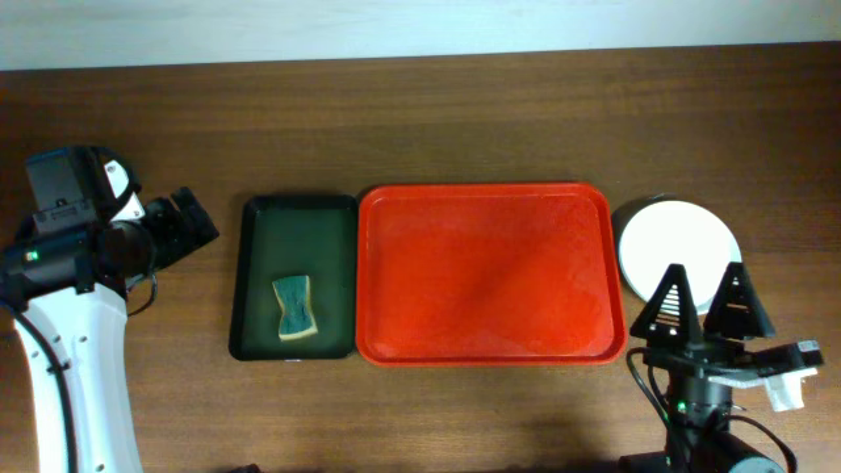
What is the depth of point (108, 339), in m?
0.45
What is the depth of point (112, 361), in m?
0.45
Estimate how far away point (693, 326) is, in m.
0.54
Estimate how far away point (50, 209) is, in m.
0.51
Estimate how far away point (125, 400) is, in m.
0.45
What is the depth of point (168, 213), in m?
0.64
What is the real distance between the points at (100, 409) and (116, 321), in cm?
7.7
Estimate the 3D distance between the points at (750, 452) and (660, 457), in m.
0.22
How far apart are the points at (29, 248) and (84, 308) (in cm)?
7.2
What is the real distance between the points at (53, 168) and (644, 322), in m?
0.55
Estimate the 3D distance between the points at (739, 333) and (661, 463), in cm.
19.0
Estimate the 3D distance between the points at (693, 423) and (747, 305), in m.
0.13
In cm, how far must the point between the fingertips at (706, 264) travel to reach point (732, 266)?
4.7
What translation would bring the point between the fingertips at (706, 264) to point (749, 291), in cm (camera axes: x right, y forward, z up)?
4.9, 1.0, -2.7
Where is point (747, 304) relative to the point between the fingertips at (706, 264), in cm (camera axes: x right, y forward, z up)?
4.7, 1.3, -4.0
